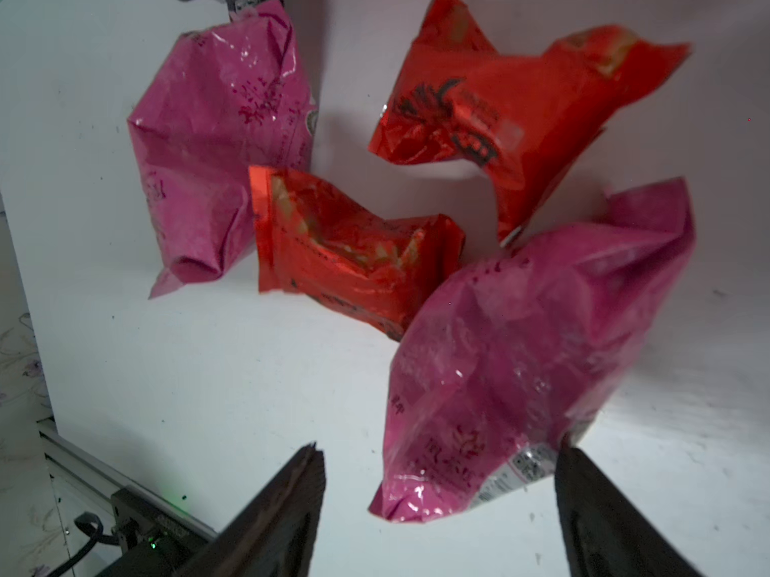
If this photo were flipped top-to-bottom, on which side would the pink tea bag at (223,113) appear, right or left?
Left.
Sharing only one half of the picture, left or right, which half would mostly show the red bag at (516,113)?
Right.
